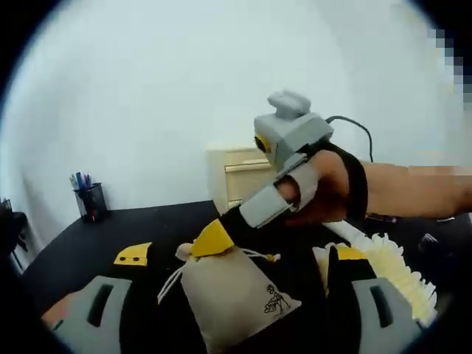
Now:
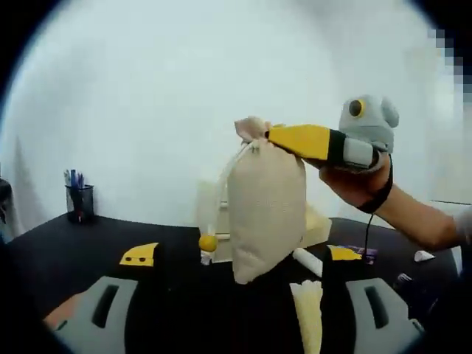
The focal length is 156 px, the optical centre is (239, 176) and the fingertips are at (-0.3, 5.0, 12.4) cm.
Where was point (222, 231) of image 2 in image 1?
[234, 197]
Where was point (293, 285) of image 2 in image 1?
[315, 249]
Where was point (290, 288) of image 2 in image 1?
[313, 252]
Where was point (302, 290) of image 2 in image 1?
[324, 253]
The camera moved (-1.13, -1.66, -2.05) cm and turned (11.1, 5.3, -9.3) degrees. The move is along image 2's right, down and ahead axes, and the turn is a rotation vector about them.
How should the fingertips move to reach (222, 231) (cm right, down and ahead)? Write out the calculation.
Match in image 1: (234, 197)
Lens distortion: small
Corrected for the turn = (234, 197) rotated by (-11.1, -5.3, 9.3) degrees = (213, 227)
Disparity in x = 213 − 222 = -9 px, too small to triangulate
Estimated depth ≈ 26.6 cm
Right of the camera ≈ -3.0 cm
Down from the camera ≈ 9.7 cm
From the fingertips = (right, down, depth) − fingertips = (-3.0, 9.7, 26.6) − (-0.3, 5.0, 12.4) = (-2.7, 4.7, 14.2) cm
If I closed now, would that point be between the fingertips? no
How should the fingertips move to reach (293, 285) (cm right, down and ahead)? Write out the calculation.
Match in image 1: (315, 249)
Lens distortion: too large to triangulate
Estimated depth ≈ 17.2 cm
Right of the camera ≈ 7.7 cm
Down from the camera ≈ 15.5 cm
From the fingertips = (right, down, depth) − fingertips = (7.7, 15.5, 17.2) − (-0.3, 5.0, 12.4) = (8.0, 10.5, 4.8) cm
If I closed now, would that point be between the fingertips? no
